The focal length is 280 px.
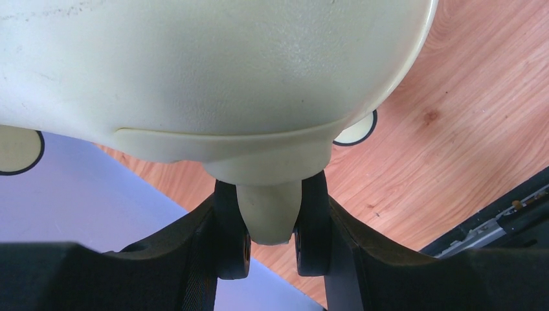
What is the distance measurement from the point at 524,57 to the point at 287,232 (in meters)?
0.267

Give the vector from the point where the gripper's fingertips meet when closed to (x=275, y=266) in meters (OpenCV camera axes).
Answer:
(-0.006, 0.162, 0.317)

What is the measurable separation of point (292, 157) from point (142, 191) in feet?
1.664

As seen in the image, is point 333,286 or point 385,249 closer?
point 385,249

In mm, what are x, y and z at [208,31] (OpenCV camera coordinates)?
(-15, -28, 60)

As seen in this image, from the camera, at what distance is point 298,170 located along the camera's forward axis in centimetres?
9.2

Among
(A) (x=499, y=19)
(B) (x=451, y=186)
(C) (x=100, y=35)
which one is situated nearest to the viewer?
(C) (x=100, y=35)

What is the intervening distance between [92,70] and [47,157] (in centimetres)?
54.3

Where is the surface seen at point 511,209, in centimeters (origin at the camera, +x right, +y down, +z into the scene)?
(25.5, 5.6, 30.3)

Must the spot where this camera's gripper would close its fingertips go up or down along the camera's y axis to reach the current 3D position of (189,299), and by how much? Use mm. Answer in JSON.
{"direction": "down", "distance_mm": 20}

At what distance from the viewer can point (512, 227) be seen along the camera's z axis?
306 millimetres

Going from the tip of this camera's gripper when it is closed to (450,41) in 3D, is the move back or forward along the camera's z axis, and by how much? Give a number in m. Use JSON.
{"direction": "forward", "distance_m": 0.099}

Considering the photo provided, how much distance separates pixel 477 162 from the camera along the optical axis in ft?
0.942

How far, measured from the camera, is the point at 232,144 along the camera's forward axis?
8.1cm

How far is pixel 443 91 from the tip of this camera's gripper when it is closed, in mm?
215

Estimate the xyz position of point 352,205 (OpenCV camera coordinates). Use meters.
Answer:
(0.095, 0.061, 0.362)

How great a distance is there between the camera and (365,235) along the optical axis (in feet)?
0.292

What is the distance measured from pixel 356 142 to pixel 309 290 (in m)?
0.299

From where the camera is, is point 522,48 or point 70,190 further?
point 70,190

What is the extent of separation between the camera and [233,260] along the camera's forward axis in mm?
108

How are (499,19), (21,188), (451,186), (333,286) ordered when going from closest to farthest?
(333,286)
(499,19)
(451,186)
(21,188)

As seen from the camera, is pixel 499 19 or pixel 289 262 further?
pixel 289 262

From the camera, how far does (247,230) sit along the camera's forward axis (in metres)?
0.110

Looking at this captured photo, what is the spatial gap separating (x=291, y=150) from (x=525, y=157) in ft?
0.986

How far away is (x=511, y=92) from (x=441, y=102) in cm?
5.6

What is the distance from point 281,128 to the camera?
78 millimetres

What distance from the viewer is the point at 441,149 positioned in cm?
29.3
